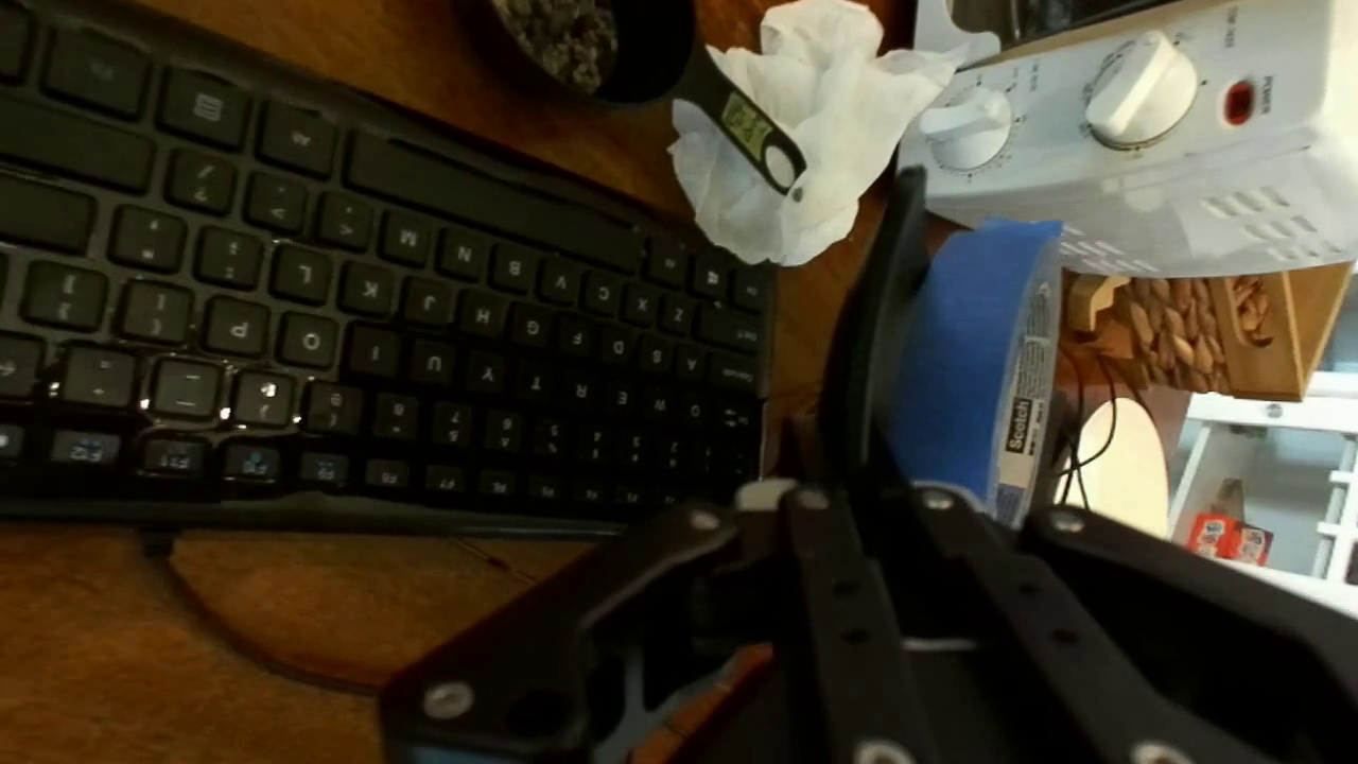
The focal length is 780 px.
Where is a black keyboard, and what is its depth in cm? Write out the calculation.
Position in the image: (355, 330)
Edges: (374, 532), (388, 102)
Size in the image = √((388 − 374)² + (532 − 102)²) = 430 px
Physical size ≈ 13.6 cm
Depth = focal length × physical size / size in the image = 780 × 13.6 / 430 = 24.7 cm
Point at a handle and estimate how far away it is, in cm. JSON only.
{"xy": [756, 136], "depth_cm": 31.7}
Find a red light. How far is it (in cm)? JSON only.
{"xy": [1242, 91], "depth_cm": 28.9}
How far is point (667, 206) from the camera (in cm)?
33.4
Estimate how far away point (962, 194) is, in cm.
37.4
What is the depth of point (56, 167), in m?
0.191
